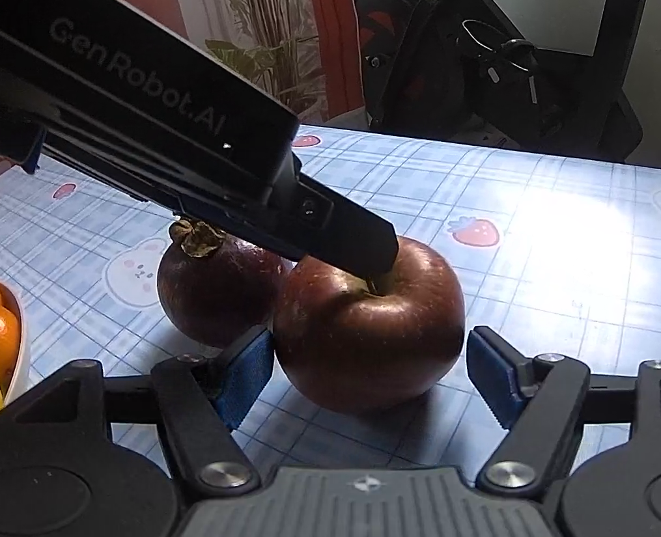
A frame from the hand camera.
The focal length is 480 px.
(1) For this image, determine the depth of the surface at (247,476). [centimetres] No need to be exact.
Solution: 6
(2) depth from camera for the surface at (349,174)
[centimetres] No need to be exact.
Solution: 32
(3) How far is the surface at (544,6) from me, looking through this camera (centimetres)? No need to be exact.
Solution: 97
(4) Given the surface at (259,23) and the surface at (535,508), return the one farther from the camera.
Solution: surface at (259,23)
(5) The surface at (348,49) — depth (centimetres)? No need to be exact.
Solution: 104
